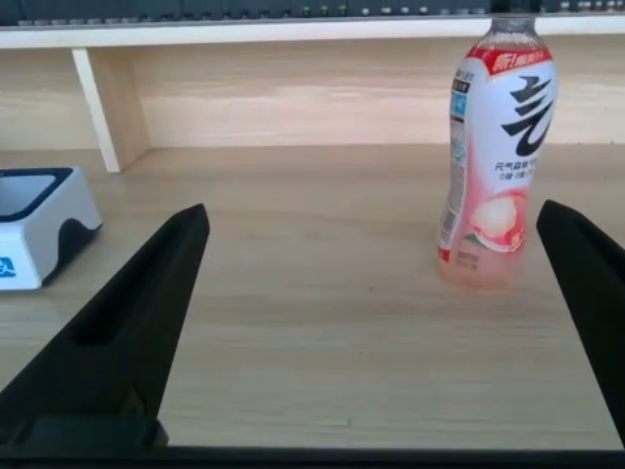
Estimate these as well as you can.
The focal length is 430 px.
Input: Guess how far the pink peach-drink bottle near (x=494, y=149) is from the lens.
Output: 0.267 m
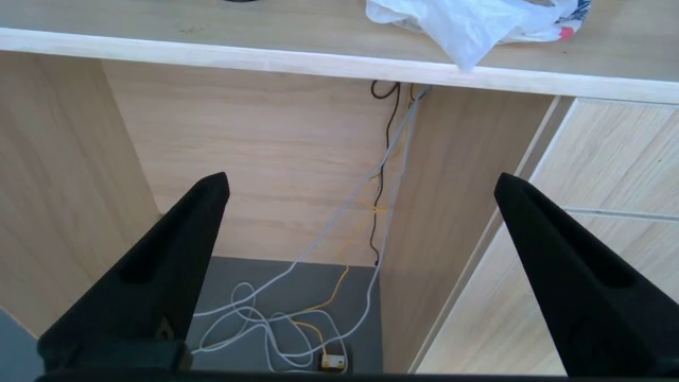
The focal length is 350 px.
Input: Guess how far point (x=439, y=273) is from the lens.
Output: 0.605 m
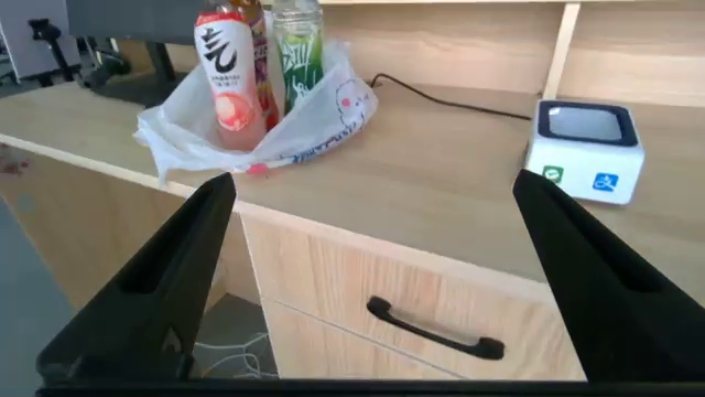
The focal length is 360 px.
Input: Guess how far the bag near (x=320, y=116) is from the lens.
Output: 0.476 m
